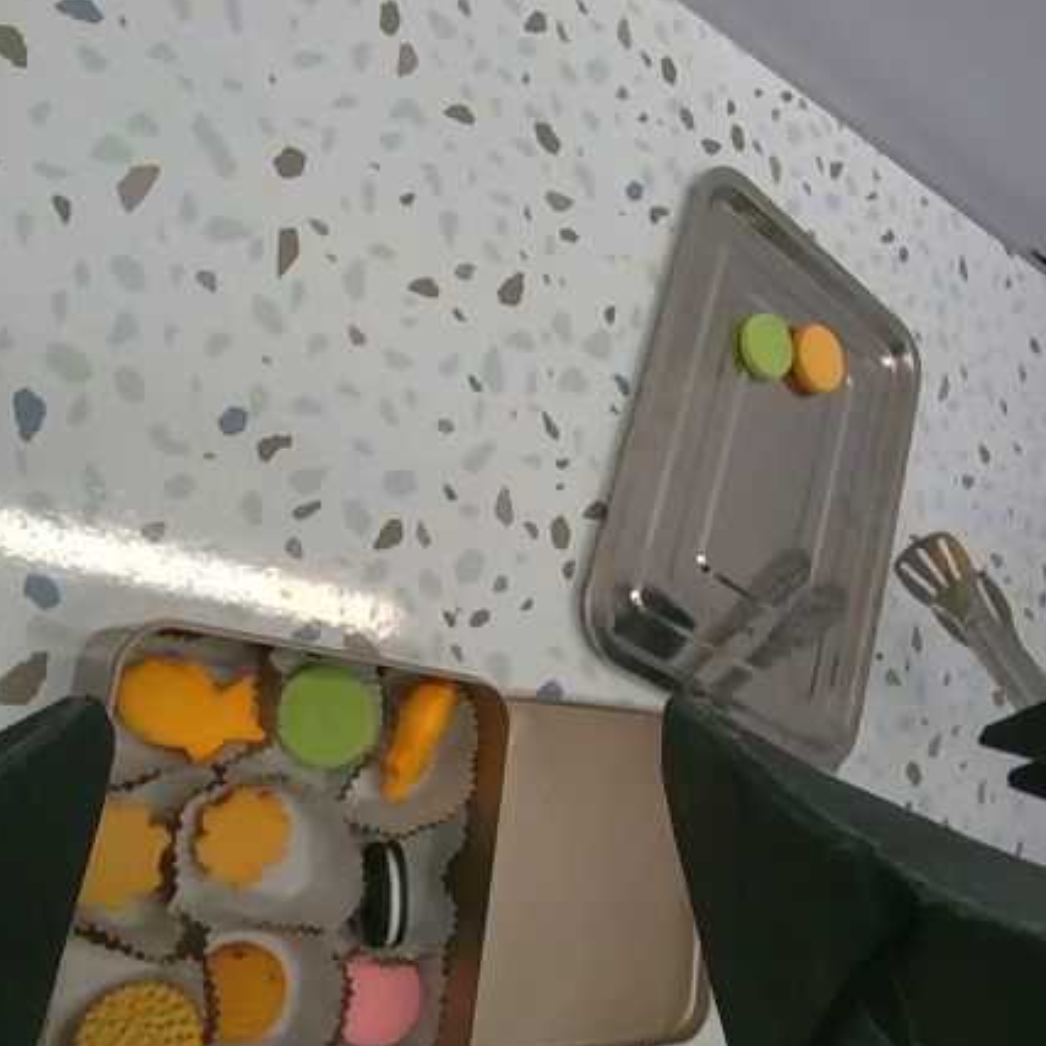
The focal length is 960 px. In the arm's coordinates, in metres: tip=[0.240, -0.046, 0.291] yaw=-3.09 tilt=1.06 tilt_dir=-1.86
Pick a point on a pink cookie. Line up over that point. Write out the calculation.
Pink cookie: pixel (383, 990)
Going straight down, the gripper lands at: (43, 690)
Gap right in the picture ≈ 0.147 m
Gap up in the picture ≈ -0.134 m
Picture right, in the arm's axes = (cos(yaw), sin(yaw)) = (cos(-3.09), sin(-3.09)) = (-0.999, -0.052)
Picture up, in the arm's axes = (-sin(yaw), cos(yaw)) = (0.052, -0.999)
Move = gap right * picture right + gap up * picture up = 0.147 * (-0.999, -0.052) + (-0.134) * (0.052, -0.999) = (-0.154, 0.126) m
New position = tip + move = (0.240, -0.046) + (-0.154, 0.126) = (0.086, 0.080) m
Distance to move = sqrt((-0.154)^2 + 0.126^2) = 0.199 m
Lined up before moving (within 0.02 m)? 0.199 >= 0.02, so no
